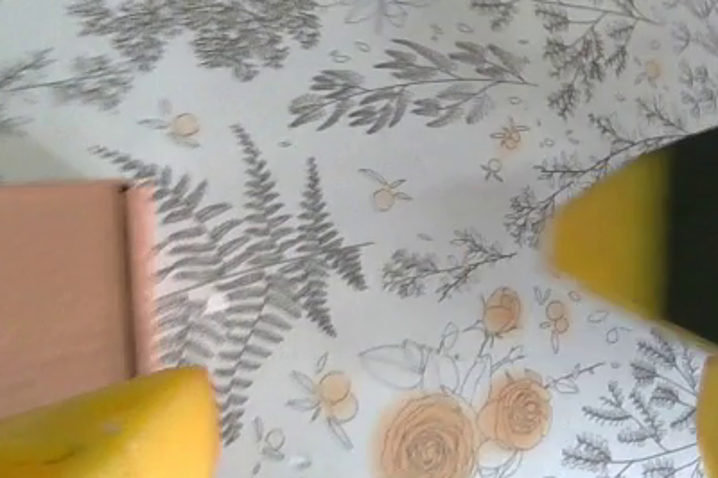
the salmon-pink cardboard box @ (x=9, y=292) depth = 15.8 cm
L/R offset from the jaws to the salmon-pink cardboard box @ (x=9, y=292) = 10.1 cm to the left
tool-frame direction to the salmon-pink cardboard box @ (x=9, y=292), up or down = down
